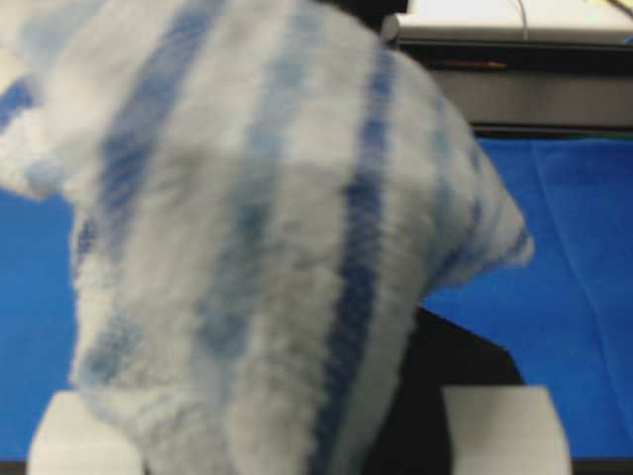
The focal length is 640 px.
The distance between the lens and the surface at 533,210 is 21.3 in.
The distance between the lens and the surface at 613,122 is 25.3 in.
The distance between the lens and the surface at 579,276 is 19.2 in.
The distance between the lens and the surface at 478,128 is 24.4 in.
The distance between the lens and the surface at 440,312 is 18.1 in.
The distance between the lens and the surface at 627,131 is 24.3 in.
